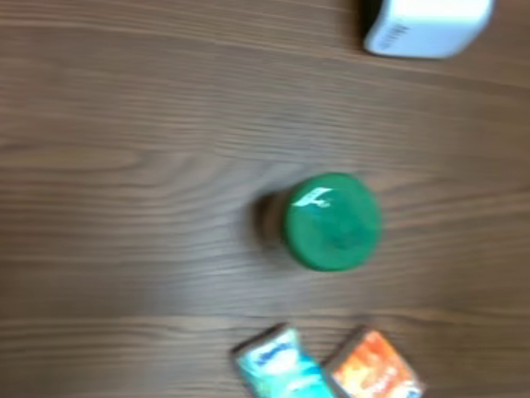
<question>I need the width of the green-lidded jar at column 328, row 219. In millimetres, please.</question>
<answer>70</answer>
